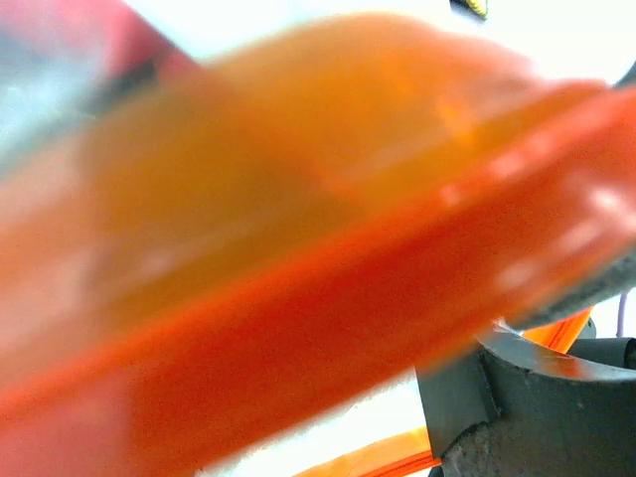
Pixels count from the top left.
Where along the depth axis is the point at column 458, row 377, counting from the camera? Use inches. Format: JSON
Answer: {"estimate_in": 3.6}
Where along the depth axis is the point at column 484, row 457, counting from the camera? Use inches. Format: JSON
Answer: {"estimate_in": 3.1}
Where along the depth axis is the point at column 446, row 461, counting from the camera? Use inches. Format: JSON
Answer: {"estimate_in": 4.0}
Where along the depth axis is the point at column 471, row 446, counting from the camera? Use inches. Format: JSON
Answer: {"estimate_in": 3.3}
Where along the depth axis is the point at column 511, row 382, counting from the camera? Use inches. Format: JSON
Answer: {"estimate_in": 2.6}
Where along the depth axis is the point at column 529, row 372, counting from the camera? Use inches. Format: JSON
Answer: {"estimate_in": 2.6}
